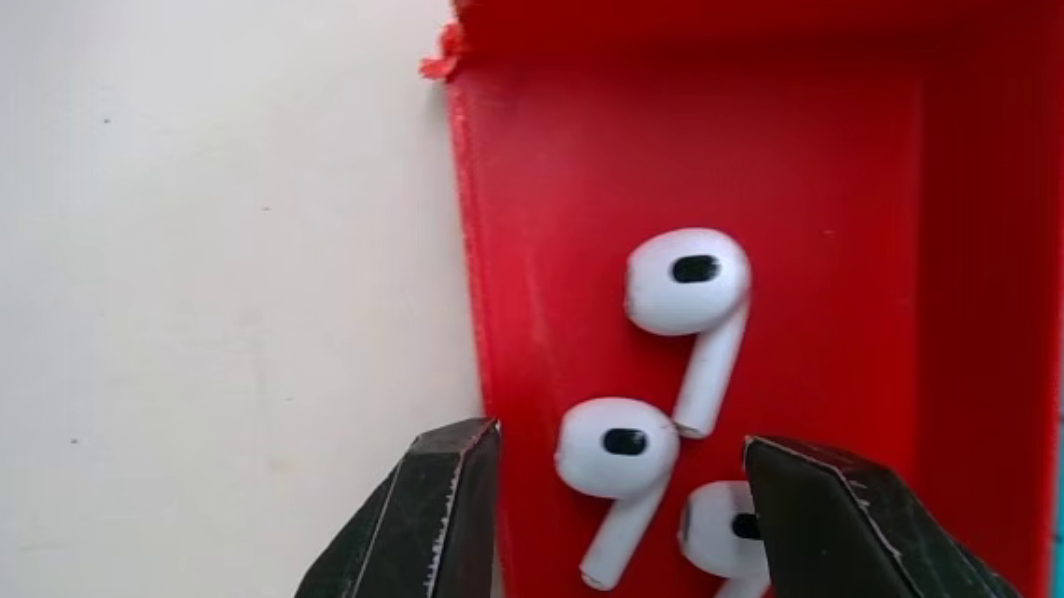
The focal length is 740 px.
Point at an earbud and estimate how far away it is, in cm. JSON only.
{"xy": [686, 274], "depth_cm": 10.0}
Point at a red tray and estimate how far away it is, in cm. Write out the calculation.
Pixel: (856, 116)
Edge pixels: (483, 377), (1059, 377)
Apparent span = 1059 - 483 = 576 px
Physical span ≈ 7.6 cm
Depth = focal length * physical span / apparent span = 740 * 7.6 / 576 = 9.8 cm
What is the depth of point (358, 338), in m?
0.113
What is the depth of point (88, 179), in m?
0.107
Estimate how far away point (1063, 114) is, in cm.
8.3
